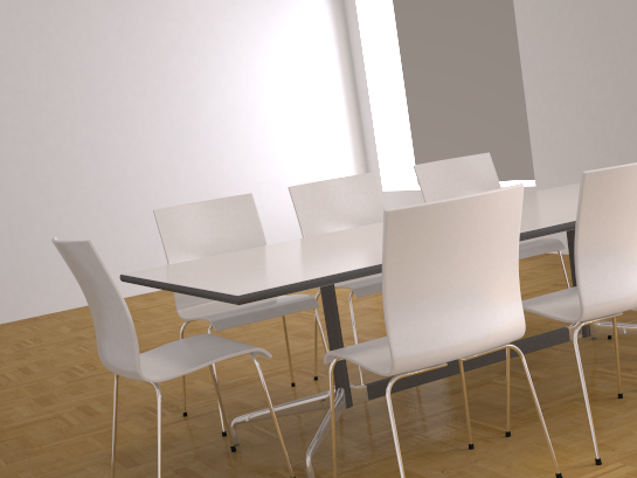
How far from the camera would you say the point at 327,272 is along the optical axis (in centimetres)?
324

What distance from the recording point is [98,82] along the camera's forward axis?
8.92 m

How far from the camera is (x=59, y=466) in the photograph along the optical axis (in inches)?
164

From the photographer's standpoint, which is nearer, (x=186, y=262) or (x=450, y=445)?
(x=450, y=445)

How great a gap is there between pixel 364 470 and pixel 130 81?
6.18 meters

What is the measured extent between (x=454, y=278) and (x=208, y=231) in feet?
6.50

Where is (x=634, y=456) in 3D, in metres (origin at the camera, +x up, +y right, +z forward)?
(-0.69, 1.01, 3.22)

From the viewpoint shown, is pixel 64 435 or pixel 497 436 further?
pixel 64 435

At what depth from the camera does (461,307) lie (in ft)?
9.71

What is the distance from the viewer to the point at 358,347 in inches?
127

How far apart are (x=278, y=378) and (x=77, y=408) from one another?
99 cm

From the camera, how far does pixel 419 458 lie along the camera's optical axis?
3.55 meters

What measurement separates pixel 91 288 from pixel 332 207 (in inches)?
71.4

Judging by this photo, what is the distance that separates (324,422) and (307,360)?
5.74ft

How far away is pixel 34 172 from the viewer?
8.70 metres

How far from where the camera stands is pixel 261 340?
6149mm

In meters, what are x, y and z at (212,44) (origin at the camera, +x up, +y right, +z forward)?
(1.72, -0.94, 9.37)

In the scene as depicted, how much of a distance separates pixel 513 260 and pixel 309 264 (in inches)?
30.2

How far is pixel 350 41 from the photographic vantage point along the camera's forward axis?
392 inches

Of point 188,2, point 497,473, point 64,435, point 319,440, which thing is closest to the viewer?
point 497,473

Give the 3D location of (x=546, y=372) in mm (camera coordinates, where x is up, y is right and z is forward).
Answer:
(-576, 986, 4414)

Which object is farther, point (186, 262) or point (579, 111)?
point (579, 111)

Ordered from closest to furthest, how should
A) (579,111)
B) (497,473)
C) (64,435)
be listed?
(497,473), (64,435), (579,111)
